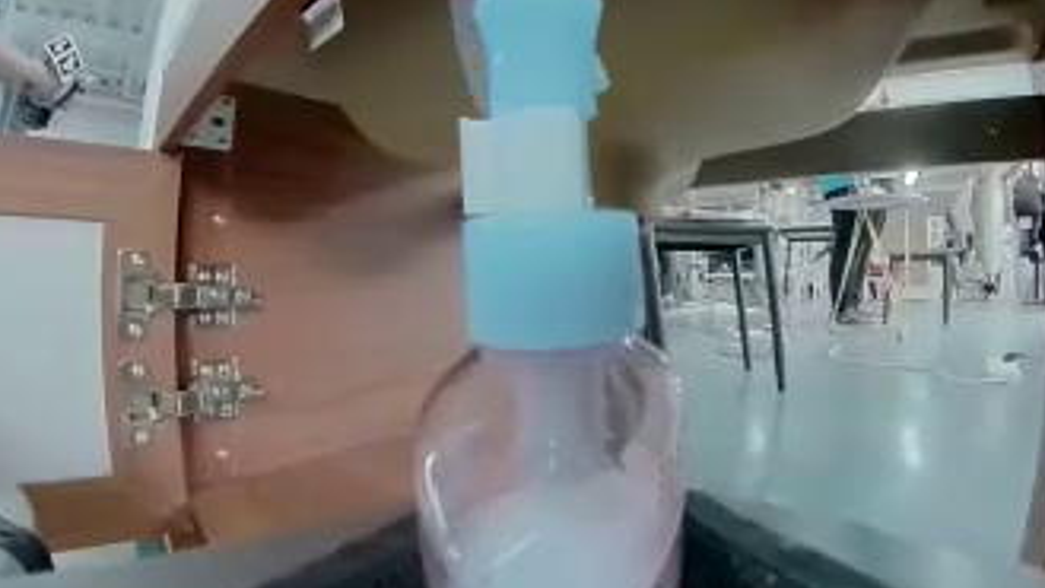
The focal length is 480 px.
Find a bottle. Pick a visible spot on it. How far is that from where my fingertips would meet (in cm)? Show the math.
Where the fingertips would meet: at (543, 489), depth ~ 10.7 cm
Bottle: at (551, 440), depth ~ 6.5 cm
Forward = object depth - fingertip depth = 6.5 - 10.7 = -4.2 cm
Right of the fingertips ~ 0.4 cm
Down from the fingertips ~ -2.8 cm
Straight-line distance = sqrt(forward**2 + right**2 + down**2) = sqrt((-4.2)**2 + 0.4**2 + (-2.8)**2) = 5.1 cm
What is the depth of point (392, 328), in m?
0.470
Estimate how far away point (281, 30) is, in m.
0.150
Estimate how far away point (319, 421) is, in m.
0.397
